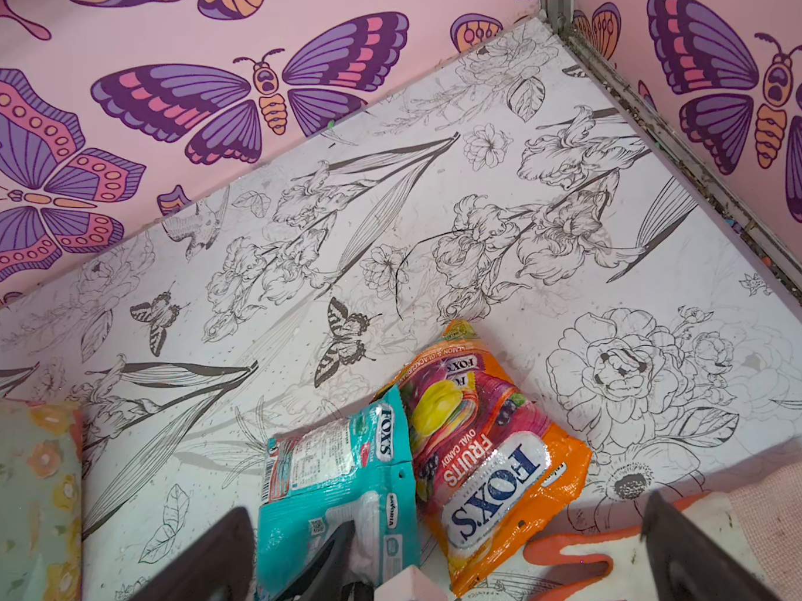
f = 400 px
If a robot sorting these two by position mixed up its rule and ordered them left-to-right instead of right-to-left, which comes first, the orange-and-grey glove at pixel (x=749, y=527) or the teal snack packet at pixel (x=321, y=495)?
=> the teal snack packet
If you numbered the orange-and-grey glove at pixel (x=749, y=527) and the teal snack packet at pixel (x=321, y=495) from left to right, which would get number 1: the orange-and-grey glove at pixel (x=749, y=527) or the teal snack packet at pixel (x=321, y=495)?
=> the teal snack packet
